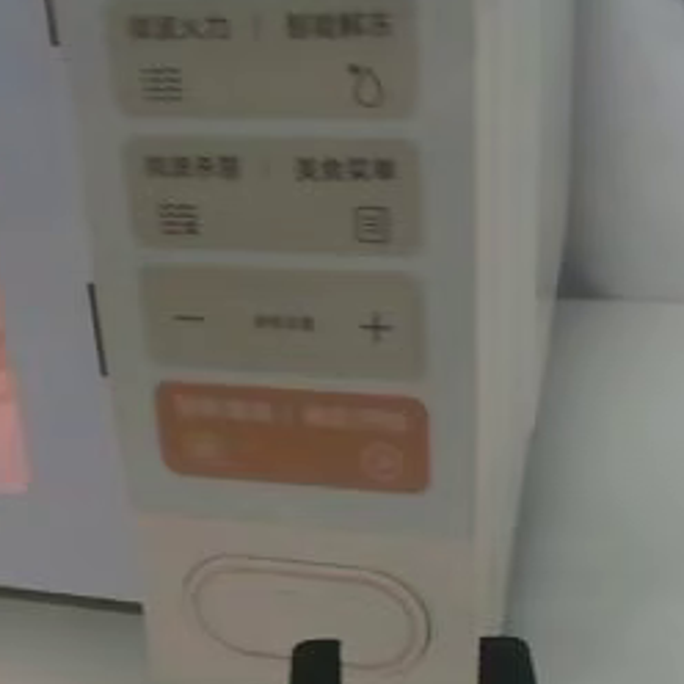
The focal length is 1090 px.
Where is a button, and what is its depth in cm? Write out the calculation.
Position in the image: (288, 321)
Endpoints: (148, 316), (421, 328)
Size in pixels = √((421 − 148)² + (328 − 316)²) = 273 px
Physical size ≈ 5.7 cm
Depth = focal length × physical size ÷ size in pixels = 1090 × 5.7 ÷ 273 = 22.8 cm
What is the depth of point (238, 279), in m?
0.216
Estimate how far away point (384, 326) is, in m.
0.214
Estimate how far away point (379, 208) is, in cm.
20.4
